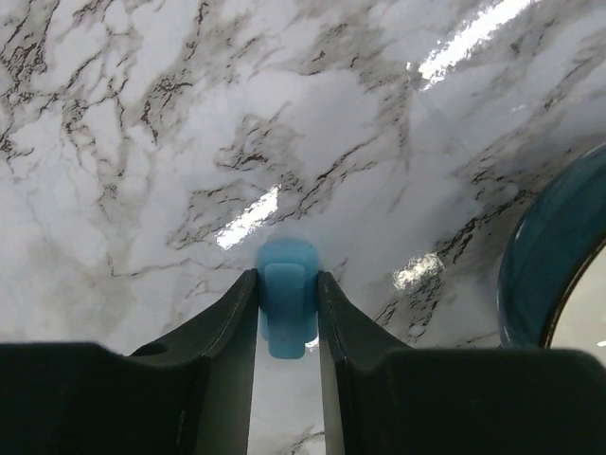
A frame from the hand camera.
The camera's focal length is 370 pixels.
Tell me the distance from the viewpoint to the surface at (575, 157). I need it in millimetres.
128 millimetres
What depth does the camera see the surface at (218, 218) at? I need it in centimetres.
15.0 centimetres
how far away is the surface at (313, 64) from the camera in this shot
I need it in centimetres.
12.8 centimetres
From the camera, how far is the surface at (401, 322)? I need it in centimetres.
15.5 centimetres
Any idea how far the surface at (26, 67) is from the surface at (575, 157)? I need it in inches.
8.0 inches
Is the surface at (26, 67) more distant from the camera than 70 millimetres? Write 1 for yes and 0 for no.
1
